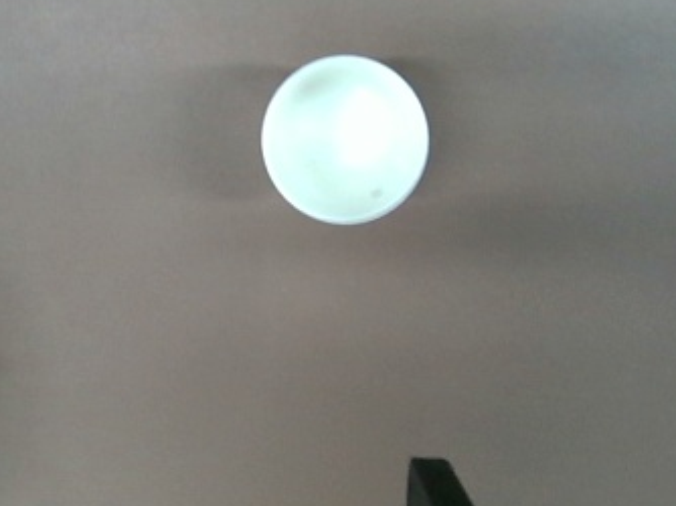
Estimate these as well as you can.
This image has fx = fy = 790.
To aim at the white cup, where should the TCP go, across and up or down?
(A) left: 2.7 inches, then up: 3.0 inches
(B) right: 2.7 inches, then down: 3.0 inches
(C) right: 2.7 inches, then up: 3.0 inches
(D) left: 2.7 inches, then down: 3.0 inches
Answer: (C)
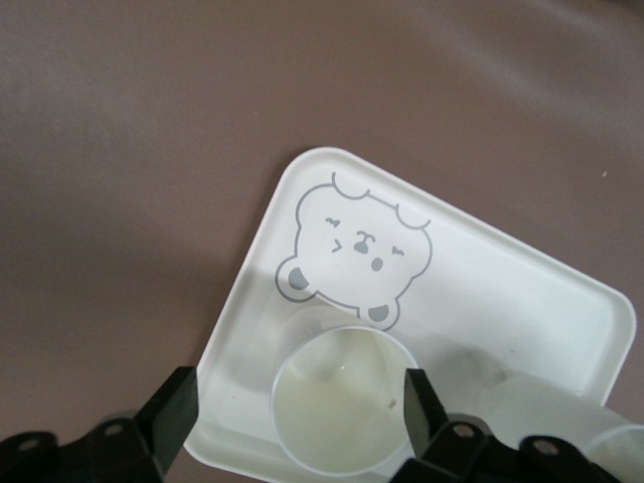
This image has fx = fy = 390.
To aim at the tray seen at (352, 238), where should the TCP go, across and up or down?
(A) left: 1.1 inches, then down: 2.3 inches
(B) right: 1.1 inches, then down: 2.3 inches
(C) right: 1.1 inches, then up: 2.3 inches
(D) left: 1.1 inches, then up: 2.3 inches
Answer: (C)
